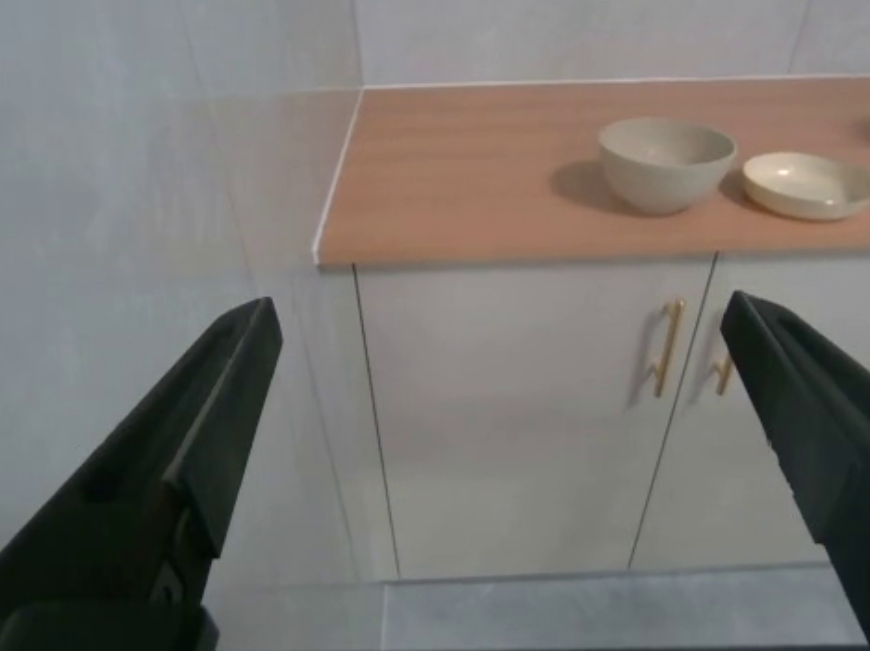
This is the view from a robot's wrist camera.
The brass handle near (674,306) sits 666 mm from the camera.
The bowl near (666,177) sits 597 mm from the camera.
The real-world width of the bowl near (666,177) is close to 122 mm.
